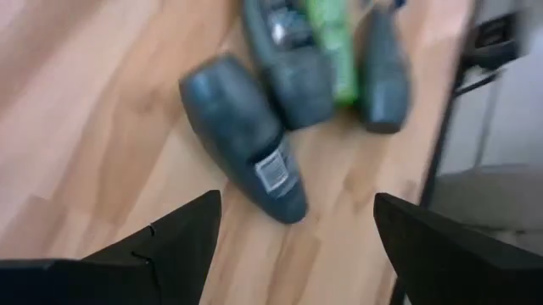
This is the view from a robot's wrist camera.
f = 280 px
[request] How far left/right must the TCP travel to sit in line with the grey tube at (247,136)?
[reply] 2.4 cm left
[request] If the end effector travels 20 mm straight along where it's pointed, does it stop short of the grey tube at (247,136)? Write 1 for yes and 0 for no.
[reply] 1
